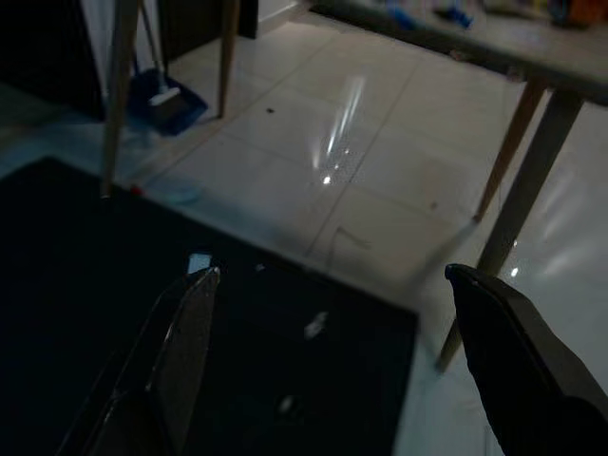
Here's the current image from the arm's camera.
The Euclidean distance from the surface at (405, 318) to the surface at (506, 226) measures 0.397 meters.
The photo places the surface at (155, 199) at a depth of 1.176 meters.
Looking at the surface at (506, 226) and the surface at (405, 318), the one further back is the surface at (405, 318).
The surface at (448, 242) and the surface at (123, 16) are 1.067 meters apart.
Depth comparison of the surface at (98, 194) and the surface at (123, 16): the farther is the surface at (98, 194).
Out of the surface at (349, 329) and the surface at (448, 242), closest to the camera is the surface at (349, 329).
